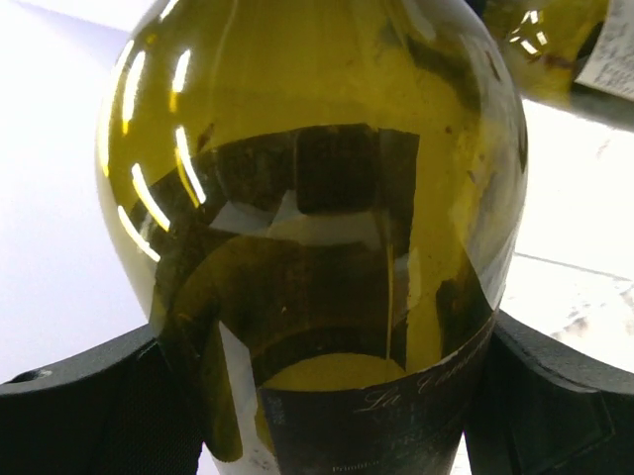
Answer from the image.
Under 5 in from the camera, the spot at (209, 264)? yes
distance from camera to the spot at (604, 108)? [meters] about 0.246 m
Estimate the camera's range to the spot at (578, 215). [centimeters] about 47.1 cm
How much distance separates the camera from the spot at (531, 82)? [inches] about 10.0 in
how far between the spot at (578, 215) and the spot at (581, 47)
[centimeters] about 30.4 cm
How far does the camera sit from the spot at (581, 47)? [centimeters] about 22.4 cm
